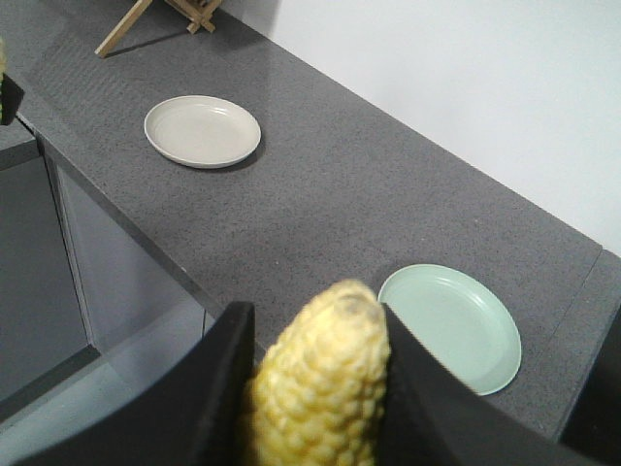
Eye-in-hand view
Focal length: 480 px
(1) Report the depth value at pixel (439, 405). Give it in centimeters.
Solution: About 7.8cm.
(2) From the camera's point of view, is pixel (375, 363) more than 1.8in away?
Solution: yes
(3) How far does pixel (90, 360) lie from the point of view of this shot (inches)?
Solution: That's 53.0in.
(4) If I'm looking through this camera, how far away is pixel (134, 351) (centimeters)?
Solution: About 102.4cm from the camera.
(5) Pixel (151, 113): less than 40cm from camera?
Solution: no
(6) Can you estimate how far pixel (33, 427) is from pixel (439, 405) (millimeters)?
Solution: My estimate is 1427mm.
